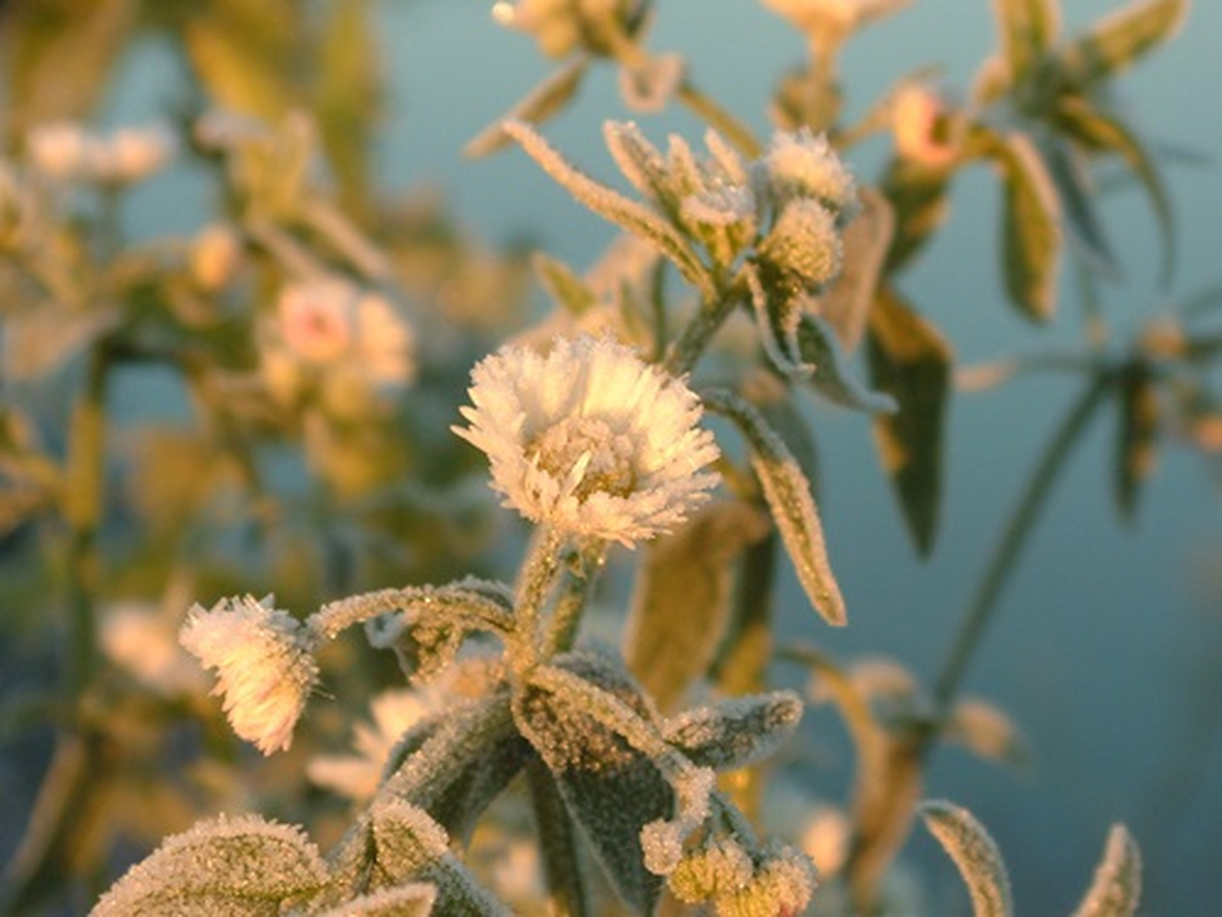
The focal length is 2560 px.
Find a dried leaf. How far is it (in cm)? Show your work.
Pixel: (788, 504)
Edge pixels: (734, 394), (841, 624)
Size in the image = √((841 − 734)² + (624 − 394)²) = 254 px
True size ≈ 1.4 cm
Distance = focal length × true size ÷ size in the image = 2560 × 1.4 ÷ 254 = 14.1 cm
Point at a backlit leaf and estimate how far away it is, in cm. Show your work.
Pixel: (917, 414)
Edge pixels: (890, 289), (925, 553)
Size in the image = √((925 − 890)² + (553 − 289)²) = 266 px
True size ≈ 2.0 cm
Distance = focal length × true size ÷ size in the image = 2560 × 2.0 ÷ 266 = 19.2 cm
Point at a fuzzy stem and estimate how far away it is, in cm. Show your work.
Pixel: (1010, 548)
Edge pixels: (922, 749), (1098, 372)
Size in the image = √((1098 − 922)² + (749 − 372)²) = 416 px
True size ≈ 3.8 cm
Distance = focal length × true size ÷ size in the image = 2560 × 3.8 ÷ 416 = 23.4 cm
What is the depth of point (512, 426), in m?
0.13
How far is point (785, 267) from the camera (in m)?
0.15
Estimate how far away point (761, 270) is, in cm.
14.7
